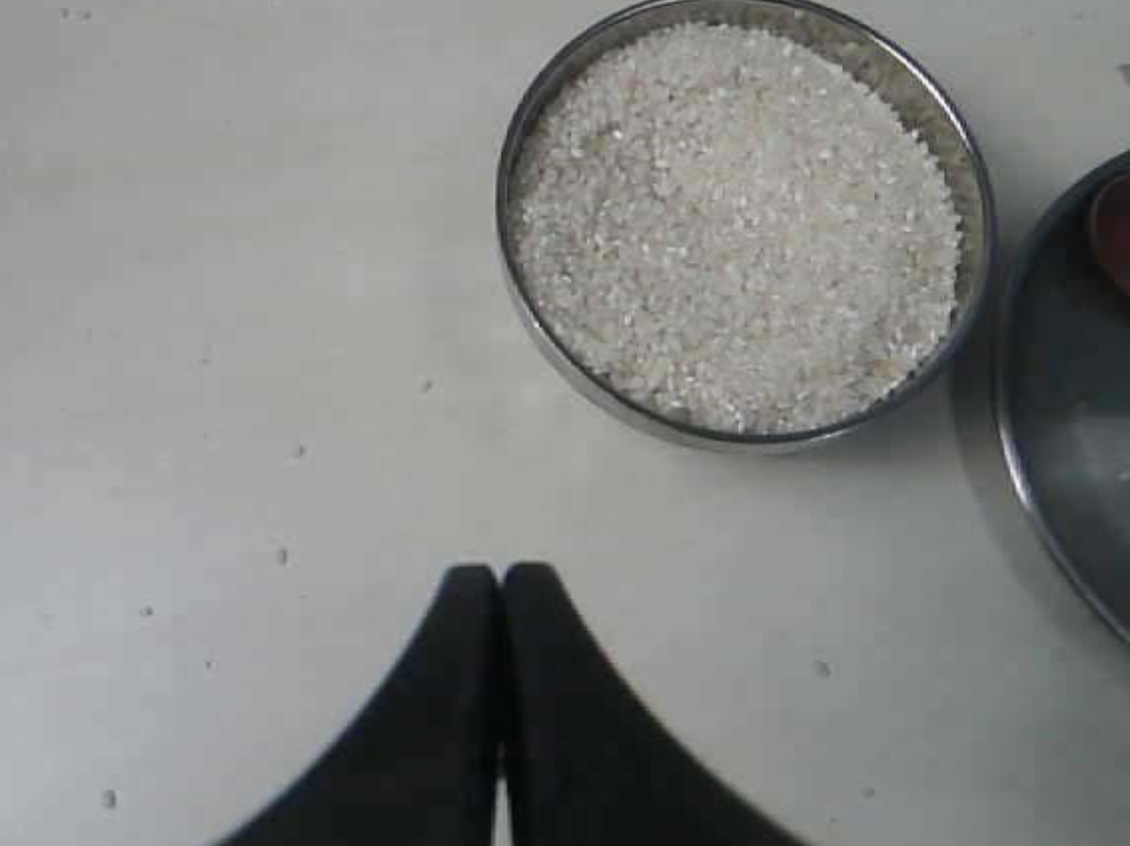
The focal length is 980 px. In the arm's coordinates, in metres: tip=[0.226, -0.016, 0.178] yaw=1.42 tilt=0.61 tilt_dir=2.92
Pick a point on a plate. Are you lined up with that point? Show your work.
Plate: at (1071, 445)
Going straight down, the gripper lands at: (462, 634)
Offset right in the picture ≈ 0.192 m
Offset up in the picture ≈ 0.059 m
Picture right, in the arm's axes = (cos(yaw), sin(yaw)) = (cos(1.42), sin(1.42)) = (0.150, 0.989)
Picture up, in the arm's axes = (-sin(yaw), cos(yaw)) = (-0.989, 0.150)
Move = offset right * picture right + offset up * picture up = 0.192 * (0.150, 0.989) + 0.059 * (-0.989, 0.150) = (-0.030, 0.199) m
Target = tip + move = (0.226, -0.016) + (-0.030, 0.199) = (0.196, 0.183) m
Length of the move = sqrt((-0.030)^2 + 0.199^2) = 0.201 m
Lined up (within 0.02 m)? 0.201 >= 0.02, so no
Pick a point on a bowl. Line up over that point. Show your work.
Bowl: at (542, 124)
Going straight down, the gripper lands at: (462, 634)
Offset right in the picture ≈ 0.021 m
Offset up in the picture ≈ 0.147 m
Picture right, in the arm's axes = (cos(yaw), sin(yaw)) = (cos(1.42), sin(1.42)) = (0.150, 0.989)
Picture up, in the arm's axes = (-sin(yaw), cos(yaw)) = (-0.989, 0.150)
Move = offset right * picture right + offset up * picture up = 0.021 * (0.150, 0.989) + 0.147 * (-0.989, 0.150) = (-0.142, 0.043) m
Target = tip + move = (0.226, -0.016) + (-0.142, 0.043) = (0.084, 0.027) m
Length of the move = sqrt((-0.142)^2 + 0.043^2) = 0.148 m
Lined up before moving (within 0.02 m)? 0.148 >= 0.02, so no
